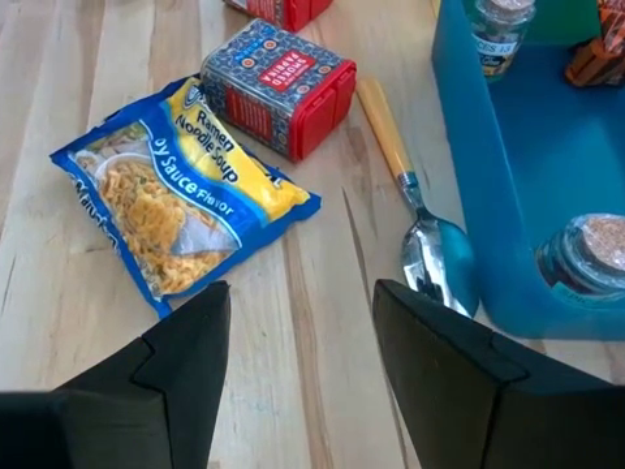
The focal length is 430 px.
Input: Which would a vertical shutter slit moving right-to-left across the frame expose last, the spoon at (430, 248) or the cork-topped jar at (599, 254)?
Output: The spoon.
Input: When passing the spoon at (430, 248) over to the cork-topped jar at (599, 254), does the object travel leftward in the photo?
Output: No.
